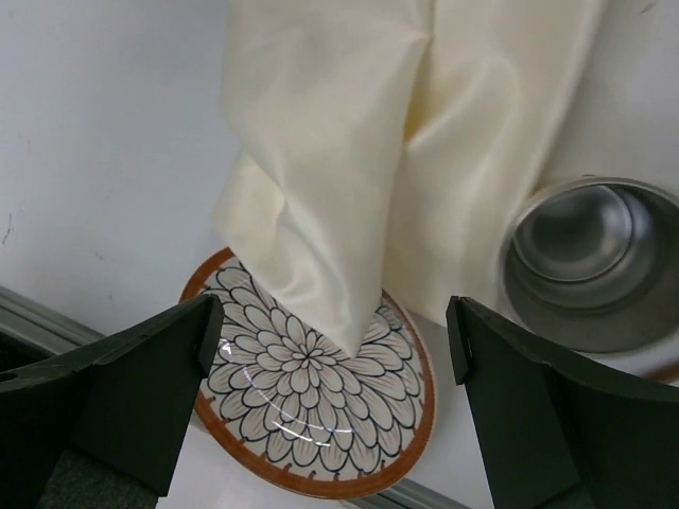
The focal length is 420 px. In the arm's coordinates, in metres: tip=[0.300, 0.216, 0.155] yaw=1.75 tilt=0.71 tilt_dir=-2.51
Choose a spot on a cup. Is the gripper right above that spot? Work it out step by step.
Cup: at (589, 259)
Spot straight below the gripper: (415, 234)
Offset right in the image ~ 0.102 m
Offset up in the image ~ -0.006 m
Image right, in the arm's axes = (cos(yaw), sin(yaw)) = (cos(1.75), sin(1.75)) = (-0.178, 0.984)
Image up, in the arm's axes = (-sin(yaw), cos(yaw)) = (-0.984, -0.178)
Move = offset right * image right + offset up * image up = 0.102 * (-0.178, 0.984) + (-0.006) * (-0.984, -0.178) = (-0.012, 0.101) m
New position = tip + move = (0.300, 0.216) + (-0.012, 0.101) = (0.288, 0.317) m
Distance to move = sqrt((-0.012)**2 + 0.101**2) = 0.102 m
Lined up (within 0.02 m)? 0.102 >= 0.02, so no
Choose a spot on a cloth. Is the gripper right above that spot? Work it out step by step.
Cloth: at (351, 159)
Spot straight below the gripper: (415, 234)
Offset right in the image ~ -0.029 m
Offset up in the image ~ 0.048 m
Image right, in the arm's axes = (cos(yaw), sin(yaw)) = (cos(1.75), sin(1.75)) = (-0.178, 0.984)
Image up, in the arm's axes = (-sin(yaw), cos(yaw)) = (-0.984, -0.178)
Move = offset right * image right + offset up * image up = -0.029 * (-0.178, 0.984) + 0.048 * (-0.984, -0.178) = (-0.042, -0.037) m
New position = tip + move = (0.300, 0.216) + (-0.042, -0.037) = (0.258, 0.179) m
Distance to move = sqrt((-0.042)**2 + (-0.037)**2) = 0.056 m
Lined up (within 0.02 m)? 0.056 >= 0.02, so no
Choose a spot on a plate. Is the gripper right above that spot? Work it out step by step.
Plate: at (297, 414)
Spot straight below the gripper: (415, 234)
Offset right in the image ~ -0.091 m
Offset up in the image ~ -0.156 m
Image right, in the arm's axes = (cos(yaw), sin(yaw)) = (cos(1.75), sin(1.75)) = (-0.178, 0.984)
Image up, in the arm's axes = (-sin(yaw), cos(yaw)) = (-0.984, -0.178)
Move = offset right * image right + offset up * image up = -0.091 * (-0.178, 0.984) + (-0.156) * (-0.984, -0.178) = (0.170, -0.062) m
New position = tip + move = (0.300, 0.216) + (0.170, -0.062) = (0.470, 0.154) m
Distance to move = sqrt(0.170**2 + (-0.062)**2) = 0.181 m
Lined up (within 0.02 m)? 0.181 >= 0.02, so no
